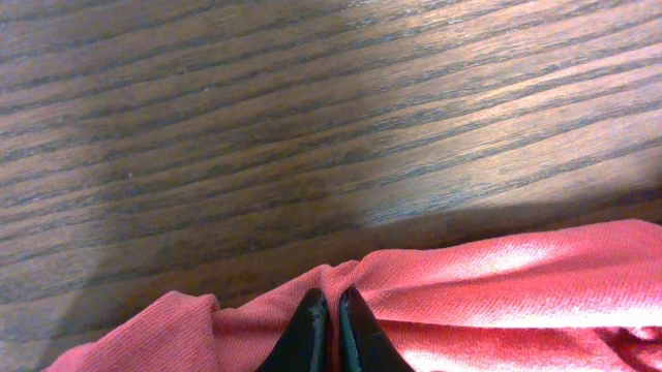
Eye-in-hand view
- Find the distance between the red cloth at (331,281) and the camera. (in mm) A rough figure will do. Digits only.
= 95
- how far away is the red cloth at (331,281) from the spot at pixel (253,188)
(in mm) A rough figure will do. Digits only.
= 34
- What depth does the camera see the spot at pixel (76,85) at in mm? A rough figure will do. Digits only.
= 87
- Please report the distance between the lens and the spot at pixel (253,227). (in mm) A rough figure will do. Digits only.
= 98
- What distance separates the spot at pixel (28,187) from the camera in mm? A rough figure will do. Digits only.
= 89
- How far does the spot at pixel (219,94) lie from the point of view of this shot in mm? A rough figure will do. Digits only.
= 92
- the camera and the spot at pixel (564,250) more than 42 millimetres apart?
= yes
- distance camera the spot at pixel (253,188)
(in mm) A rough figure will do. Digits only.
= 96
